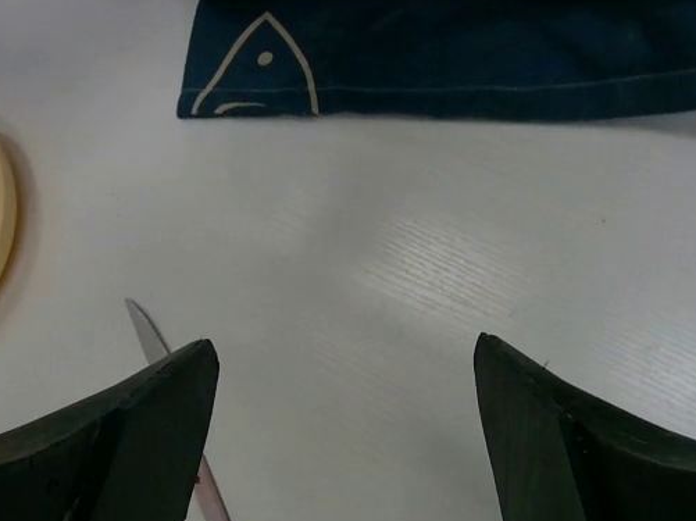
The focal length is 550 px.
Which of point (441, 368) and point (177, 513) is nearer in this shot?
point (177, 513)

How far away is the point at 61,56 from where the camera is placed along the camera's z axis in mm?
454

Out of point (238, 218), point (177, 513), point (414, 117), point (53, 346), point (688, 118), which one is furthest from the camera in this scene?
point (53, 346)

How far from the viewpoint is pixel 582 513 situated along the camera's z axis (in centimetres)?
7.6

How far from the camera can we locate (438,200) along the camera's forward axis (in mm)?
311

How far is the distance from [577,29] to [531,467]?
10.86 inches

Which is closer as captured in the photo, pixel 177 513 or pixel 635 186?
pixel 177 513

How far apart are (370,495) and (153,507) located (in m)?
0.210

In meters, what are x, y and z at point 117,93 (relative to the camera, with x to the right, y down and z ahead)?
(-0.174, -0.126, 0.422)

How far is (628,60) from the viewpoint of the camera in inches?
11.33

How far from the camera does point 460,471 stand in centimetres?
27.8

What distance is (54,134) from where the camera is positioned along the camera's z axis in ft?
1.440

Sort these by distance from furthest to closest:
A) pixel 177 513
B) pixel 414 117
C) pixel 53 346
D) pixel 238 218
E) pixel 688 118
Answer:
pixel 53 346, pixel 238 218, pixel 414 117, pixel 688 118, pixel 177 513

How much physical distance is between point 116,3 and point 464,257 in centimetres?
35.1

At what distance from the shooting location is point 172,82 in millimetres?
404

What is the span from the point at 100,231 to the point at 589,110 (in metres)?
0.332

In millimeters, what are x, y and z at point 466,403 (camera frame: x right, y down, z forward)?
(62, 75, 284)

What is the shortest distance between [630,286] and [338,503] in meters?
0.192

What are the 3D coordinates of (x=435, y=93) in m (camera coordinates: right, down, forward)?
(0.052, -0.098, 0.324)

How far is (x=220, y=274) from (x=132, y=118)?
14.8cm

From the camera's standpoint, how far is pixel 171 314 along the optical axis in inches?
14.35

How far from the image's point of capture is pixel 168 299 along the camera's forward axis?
36.8cm

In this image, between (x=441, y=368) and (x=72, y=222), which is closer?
(x=441, y=368)
